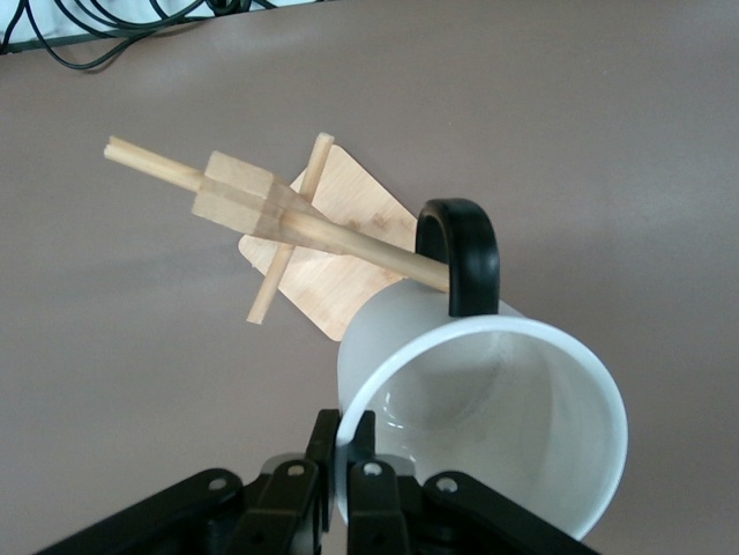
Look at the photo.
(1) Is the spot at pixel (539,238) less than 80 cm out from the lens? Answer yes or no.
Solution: Yes
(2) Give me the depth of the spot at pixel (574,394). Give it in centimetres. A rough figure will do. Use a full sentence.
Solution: Along the camera's viewing axis, the spot at pixel (574,394) is 16 cm out.
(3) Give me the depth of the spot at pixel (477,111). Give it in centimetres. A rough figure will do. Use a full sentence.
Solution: Seen from the camera, the spot at pixel (477,111) lies at a depth of 49 cm.
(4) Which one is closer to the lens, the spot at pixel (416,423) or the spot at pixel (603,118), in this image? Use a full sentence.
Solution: Between the spot at pixel (416,423) and the spot at pixel (603,118), the lens is nearest to the spot at pixel (416,423).
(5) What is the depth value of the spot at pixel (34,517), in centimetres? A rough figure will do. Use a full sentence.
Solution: The spot at pixel (34,517) is at a depth of 53 cm.
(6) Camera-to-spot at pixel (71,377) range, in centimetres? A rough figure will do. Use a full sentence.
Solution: The range from the camera to the spot at pixel (71,377) is 52 cm.
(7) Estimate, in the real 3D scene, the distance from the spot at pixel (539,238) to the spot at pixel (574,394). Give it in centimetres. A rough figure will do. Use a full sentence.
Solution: The distance of the spot at pixel (539,238) from the spot at pixel (574,394) is about 37 cm.
